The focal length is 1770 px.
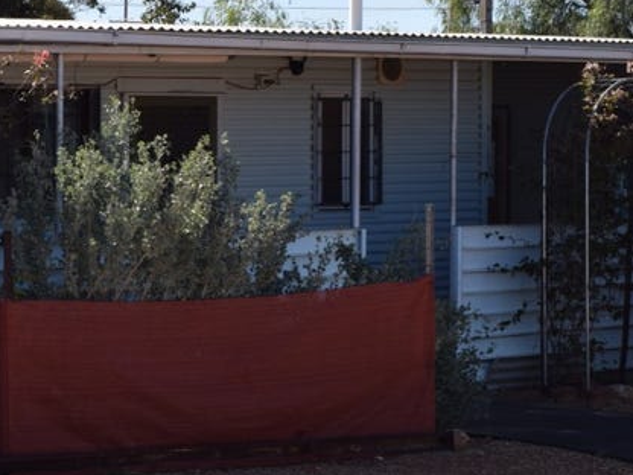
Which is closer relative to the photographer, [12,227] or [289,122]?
[12,227]

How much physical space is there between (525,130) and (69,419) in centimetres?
927

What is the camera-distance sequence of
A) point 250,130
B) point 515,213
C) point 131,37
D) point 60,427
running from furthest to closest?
point 515,213 > point 250,130 > point 131,37 > point 60,427

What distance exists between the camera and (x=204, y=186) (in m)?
10.8

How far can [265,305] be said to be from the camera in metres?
10.6

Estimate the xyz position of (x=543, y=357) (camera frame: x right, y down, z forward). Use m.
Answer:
(1.78, 0.93, 14.04)

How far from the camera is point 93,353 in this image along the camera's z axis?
1011 centimetres

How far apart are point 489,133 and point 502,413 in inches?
180

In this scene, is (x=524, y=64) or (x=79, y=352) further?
(x=524, y=64)

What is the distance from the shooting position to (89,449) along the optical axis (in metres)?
10.2

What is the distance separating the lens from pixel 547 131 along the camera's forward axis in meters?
13.7

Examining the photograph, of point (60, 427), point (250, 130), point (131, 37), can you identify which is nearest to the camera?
point (60, 427)

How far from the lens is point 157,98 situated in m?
15.2

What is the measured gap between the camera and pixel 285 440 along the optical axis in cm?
1071

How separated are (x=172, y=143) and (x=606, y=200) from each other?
3910mm

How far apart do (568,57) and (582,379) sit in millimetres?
2623

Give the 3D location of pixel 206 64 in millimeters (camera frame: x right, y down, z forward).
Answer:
(-952, -1491, 15225)

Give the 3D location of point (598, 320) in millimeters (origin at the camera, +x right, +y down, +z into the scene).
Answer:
(2252, 659, 14314)

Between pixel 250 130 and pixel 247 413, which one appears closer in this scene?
pixel 247 413

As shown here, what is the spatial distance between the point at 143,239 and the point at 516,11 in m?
27.1

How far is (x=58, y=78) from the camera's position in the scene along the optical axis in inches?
466

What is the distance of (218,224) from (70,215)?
3.05 feet

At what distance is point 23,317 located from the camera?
32.5 ft
